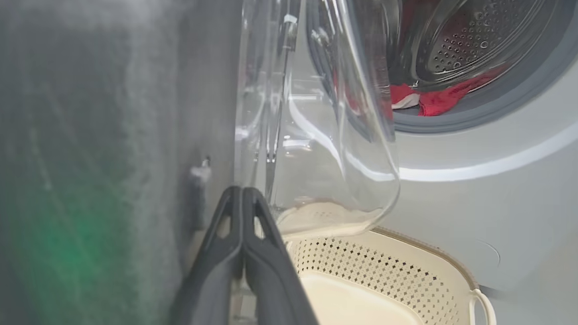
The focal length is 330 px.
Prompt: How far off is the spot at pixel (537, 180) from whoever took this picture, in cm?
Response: Roughly 50.1 cm from the viewpoint.

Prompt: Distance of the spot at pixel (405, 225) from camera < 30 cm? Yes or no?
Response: no

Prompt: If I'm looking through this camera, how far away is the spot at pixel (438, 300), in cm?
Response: It's 57.0 cm away.

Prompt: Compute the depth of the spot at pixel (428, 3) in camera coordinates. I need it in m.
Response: Looks like 0.702 m.

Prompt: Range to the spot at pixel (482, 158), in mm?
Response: The camera is 519 mm from the spot at pixel (482, 158).

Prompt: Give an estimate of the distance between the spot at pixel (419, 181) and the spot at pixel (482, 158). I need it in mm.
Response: That's roughly 91 mm.

